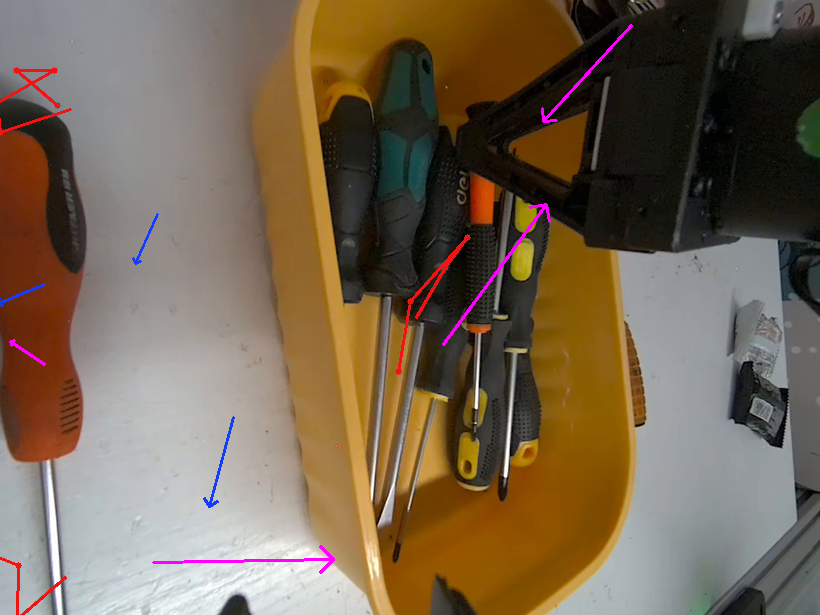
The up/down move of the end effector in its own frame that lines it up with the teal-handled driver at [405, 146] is 2.2 inches up.
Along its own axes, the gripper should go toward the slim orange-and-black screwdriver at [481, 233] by 2.5 inches to the right and 0.8 inches up.
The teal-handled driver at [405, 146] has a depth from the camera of 8.4 inches.
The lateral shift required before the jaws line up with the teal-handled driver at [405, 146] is 1.1 inches to the right.
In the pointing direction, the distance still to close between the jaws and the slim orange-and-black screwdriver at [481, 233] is 6.4 inches.
